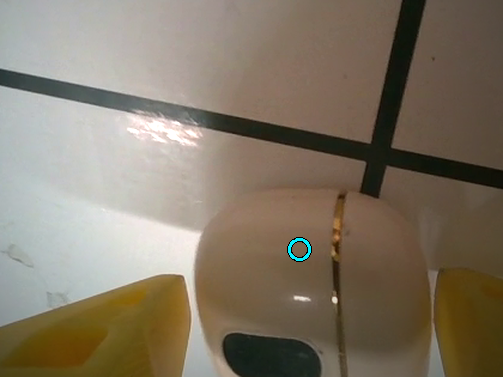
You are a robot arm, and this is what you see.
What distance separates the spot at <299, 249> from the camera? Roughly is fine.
about 8 centimetres

